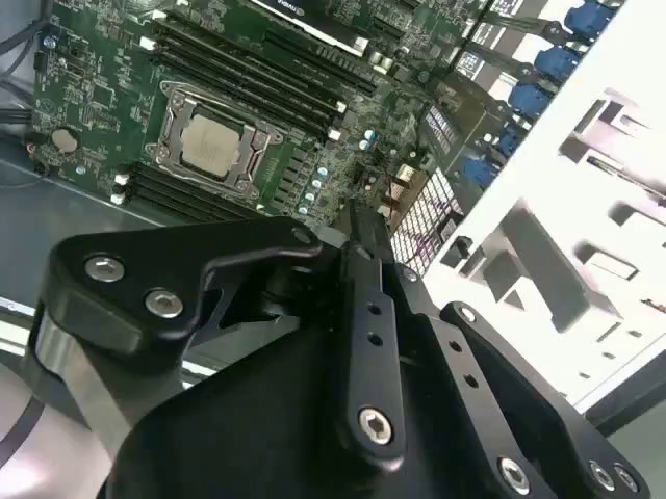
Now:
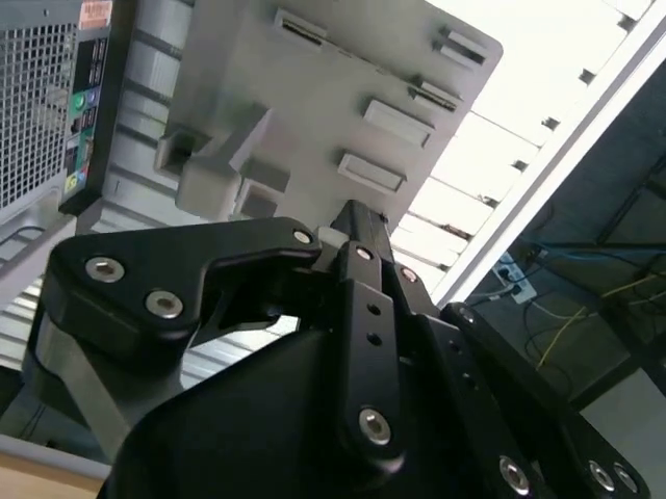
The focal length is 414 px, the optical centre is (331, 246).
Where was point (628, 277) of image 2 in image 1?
out of view
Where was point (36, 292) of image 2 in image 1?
hidden
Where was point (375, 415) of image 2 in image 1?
on the gripper
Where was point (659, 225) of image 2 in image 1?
out of view
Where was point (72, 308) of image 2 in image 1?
on the gripper
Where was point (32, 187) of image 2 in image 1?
hidden
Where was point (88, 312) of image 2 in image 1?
on the gripper
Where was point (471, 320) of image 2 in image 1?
on the gripper
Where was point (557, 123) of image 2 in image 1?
out of view
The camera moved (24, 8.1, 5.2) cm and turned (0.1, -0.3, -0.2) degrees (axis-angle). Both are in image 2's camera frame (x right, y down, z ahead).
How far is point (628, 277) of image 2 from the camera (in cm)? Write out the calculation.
In image 1: out of view, so can't triangulate
Depth ≈ 131.3 cm
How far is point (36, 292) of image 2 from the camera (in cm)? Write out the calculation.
In image 1: hidden, so can't triangulate
Depth ≈ 43.9 cm
